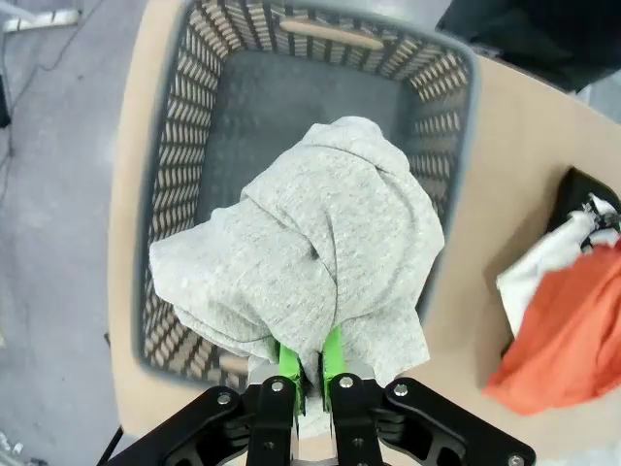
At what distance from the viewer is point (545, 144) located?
1.135ft

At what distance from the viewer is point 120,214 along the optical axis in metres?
0.36

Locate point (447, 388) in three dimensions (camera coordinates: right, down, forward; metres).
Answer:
(0.185, 0.206, 0.414)

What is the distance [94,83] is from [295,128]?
1.26 meters

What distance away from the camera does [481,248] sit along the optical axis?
37.3 cm

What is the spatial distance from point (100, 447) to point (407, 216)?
2245 mm

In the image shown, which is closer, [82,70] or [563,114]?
[563,114]

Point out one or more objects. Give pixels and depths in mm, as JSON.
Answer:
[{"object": "heathered light-grey soft cloth garment", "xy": [320, 242], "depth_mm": 129}, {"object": "grey plastic lattice basket", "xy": [185, 125], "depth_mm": 271}]

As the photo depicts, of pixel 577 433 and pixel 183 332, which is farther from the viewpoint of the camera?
pixel 577 433

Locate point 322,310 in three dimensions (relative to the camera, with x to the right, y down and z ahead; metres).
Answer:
(0.005, 0.027, 0.124)

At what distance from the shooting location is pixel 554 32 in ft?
1.35

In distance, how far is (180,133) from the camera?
0.27 m

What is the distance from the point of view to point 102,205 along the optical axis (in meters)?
1.23

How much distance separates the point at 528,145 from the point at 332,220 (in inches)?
13.47

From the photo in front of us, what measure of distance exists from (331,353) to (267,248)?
1.76 inches

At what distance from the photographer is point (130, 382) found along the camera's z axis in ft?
1.35

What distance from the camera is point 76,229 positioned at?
4.100ft

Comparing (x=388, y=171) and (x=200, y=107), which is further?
(x=200, y=107)
